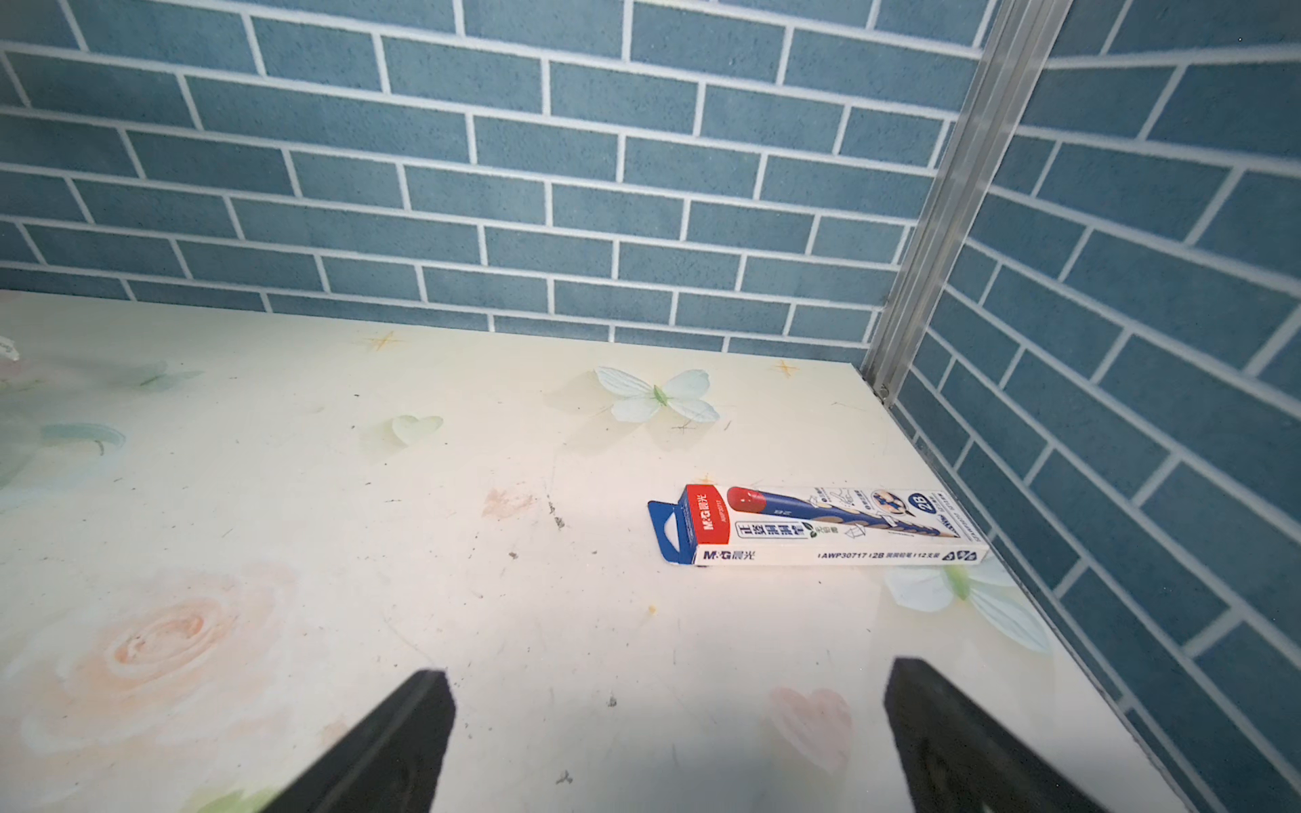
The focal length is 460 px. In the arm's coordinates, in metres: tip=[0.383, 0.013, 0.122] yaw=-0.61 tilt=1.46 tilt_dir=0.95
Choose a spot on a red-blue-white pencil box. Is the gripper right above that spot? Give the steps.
Red-blue-white pencil box: pixel (817, 524)
Going straight down, the gripper lands: below the image
Error right in the image: about 0.107 m
Error up in the image: about 0.151 m
Image right, in the arm's axes = (cos(yaw), sin(yaw)) = (cos(-0.61), sin(-0.61)) = (0.820, -0.573)
Image up, in the arm's axes = (-sin(yaw), cos(yaw)) = (0.573, 0.820)
Move = error right * image right + error up * image up = 0.107 * (0.820, -0.573) + 0.151 * (0.573, 0.820) = (0.174, 0.063) m
New position = tip + move = (0.383, 0.013) + (0.174, 0.063) = (0.557, 0.076) m
Distance to move = sqrt(0.174^2 + 0.063^2) = 0.185 m
Lined up (within 0.02 m)? 0.185 >= 0.02, so no
